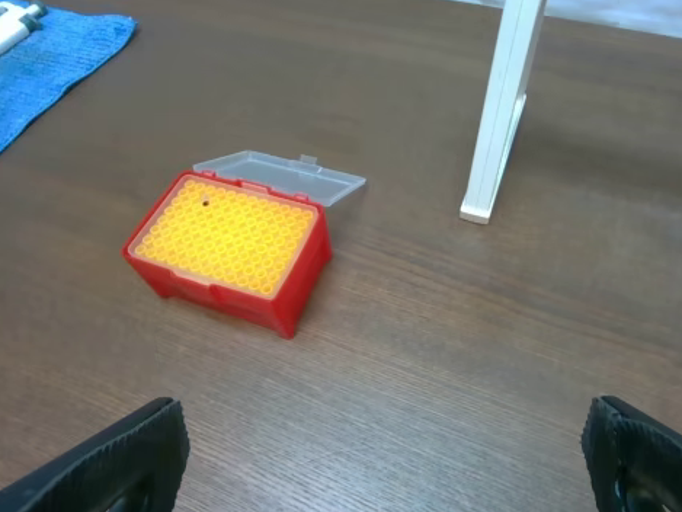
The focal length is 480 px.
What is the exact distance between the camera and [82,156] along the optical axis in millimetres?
491

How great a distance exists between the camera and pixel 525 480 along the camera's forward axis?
0.283 m

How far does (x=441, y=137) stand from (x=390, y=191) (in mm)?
84

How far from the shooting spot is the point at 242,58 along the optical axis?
55.5 cm

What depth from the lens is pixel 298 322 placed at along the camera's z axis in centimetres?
36.3

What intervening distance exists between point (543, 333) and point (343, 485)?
0.173m

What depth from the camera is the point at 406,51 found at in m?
0.534

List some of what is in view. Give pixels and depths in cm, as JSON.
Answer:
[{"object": "box", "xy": [231, 250], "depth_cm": 33.3}]

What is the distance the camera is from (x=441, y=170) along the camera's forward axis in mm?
431

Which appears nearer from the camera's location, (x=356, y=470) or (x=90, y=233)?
(x=356, y=470)

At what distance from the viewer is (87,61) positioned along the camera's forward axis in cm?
57.6

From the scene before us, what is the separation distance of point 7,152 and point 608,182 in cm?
58.0

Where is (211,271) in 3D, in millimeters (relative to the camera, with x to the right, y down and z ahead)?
(-85, 10, 325)

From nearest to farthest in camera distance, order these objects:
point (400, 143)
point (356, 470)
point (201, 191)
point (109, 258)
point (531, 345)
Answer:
point (356, 470) → point (531, 345) → point (201, 191) → point (109, 258) → point (400, 143)

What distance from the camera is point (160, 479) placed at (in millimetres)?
82

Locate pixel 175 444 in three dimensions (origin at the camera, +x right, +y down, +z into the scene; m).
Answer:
(-0.029, 0.033, 0.087)

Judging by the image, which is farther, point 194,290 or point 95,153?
point 95,153

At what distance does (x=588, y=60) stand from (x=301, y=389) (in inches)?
17.96
